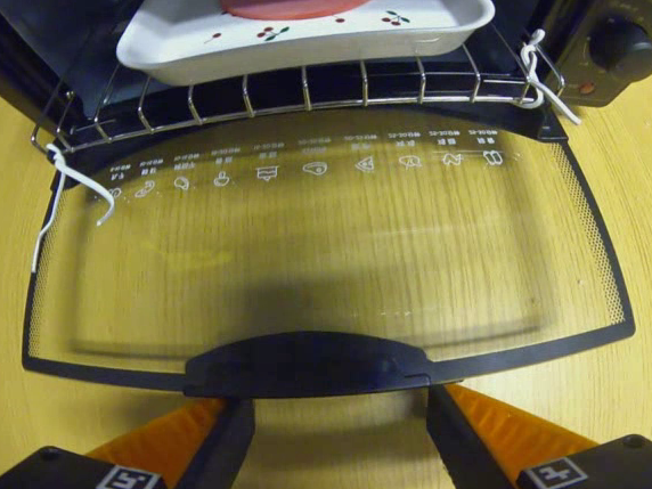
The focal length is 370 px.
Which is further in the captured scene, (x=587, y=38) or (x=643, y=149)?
(x=643, y=149)

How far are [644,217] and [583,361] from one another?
102 mm

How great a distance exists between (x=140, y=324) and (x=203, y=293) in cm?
3.5

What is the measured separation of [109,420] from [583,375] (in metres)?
0.215

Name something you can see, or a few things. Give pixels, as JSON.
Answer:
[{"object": "door handle", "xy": [309, 365]}, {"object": "oven rack", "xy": [309, 96]}]

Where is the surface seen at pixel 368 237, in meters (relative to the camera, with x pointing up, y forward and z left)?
(0.003, 0.156, -0.018)

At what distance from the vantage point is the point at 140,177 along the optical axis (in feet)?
0.577

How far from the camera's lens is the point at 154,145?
18.2cm

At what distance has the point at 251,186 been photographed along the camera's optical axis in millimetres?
169

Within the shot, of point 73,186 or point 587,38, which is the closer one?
point 587,38

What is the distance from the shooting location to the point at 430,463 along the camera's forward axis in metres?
0.122

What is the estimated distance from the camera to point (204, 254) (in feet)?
0.522

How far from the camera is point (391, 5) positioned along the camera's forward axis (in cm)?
13.7

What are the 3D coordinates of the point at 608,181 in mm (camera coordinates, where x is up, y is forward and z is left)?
(39, 160, -155)

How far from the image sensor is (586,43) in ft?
0.399

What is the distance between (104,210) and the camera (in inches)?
6.74

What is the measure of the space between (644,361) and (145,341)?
0.236 metres
